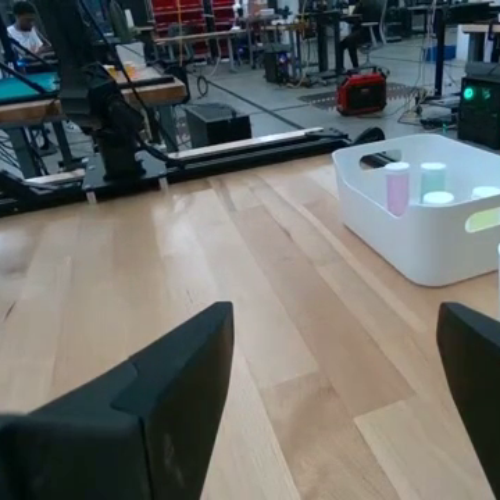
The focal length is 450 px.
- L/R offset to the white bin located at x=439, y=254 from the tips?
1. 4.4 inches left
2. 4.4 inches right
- 2.
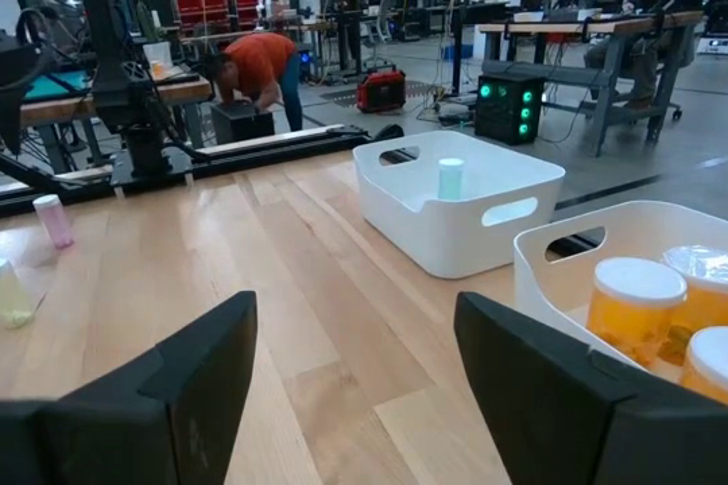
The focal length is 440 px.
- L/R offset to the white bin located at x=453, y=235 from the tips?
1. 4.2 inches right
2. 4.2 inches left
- 1.
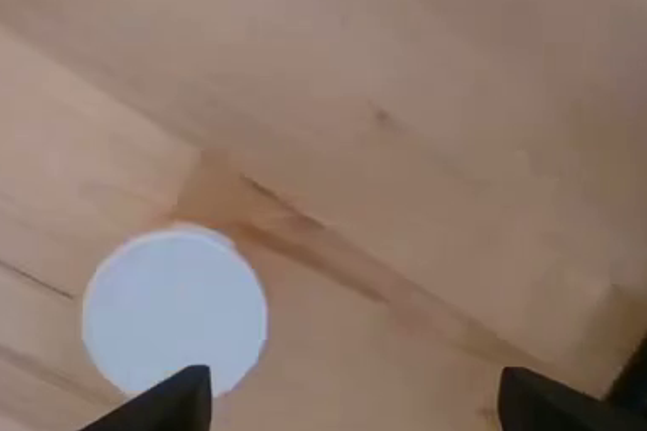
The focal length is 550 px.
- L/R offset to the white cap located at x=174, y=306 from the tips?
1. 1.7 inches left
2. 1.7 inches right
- 1.
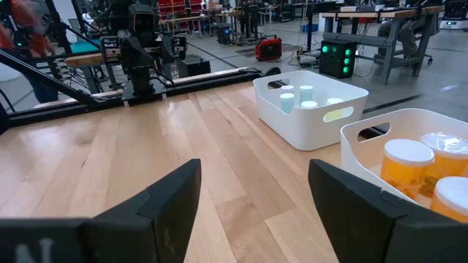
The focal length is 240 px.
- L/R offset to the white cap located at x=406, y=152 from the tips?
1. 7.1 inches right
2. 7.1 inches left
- 1.
